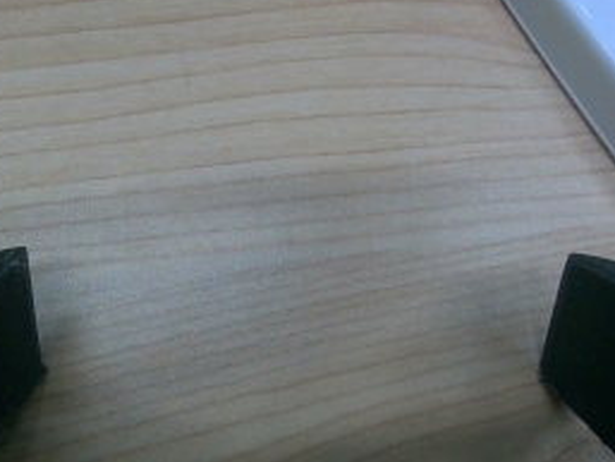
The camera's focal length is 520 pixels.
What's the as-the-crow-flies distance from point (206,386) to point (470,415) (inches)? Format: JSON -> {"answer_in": 1.9}
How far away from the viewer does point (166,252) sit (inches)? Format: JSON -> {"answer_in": 4.0}
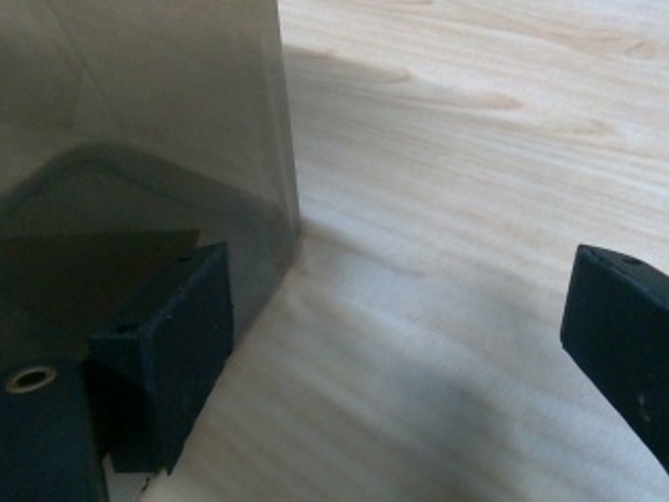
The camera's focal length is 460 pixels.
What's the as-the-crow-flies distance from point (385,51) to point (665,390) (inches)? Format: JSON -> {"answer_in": 7.5}
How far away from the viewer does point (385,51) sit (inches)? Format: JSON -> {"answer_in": 8.5}
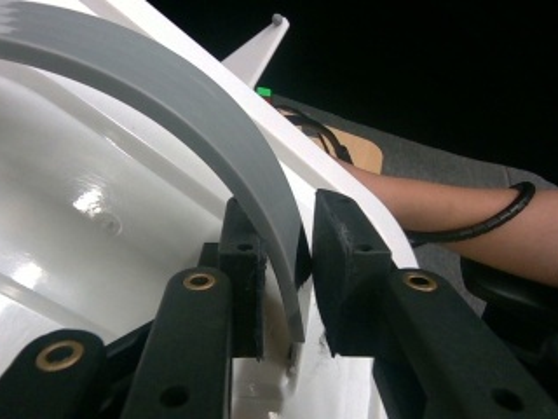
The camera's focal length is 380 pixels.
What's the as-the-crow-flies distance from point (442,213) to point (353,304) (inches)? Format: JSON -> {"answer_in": 11.5}
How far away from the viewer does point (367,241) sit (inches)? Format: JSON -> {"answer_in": 3.3}
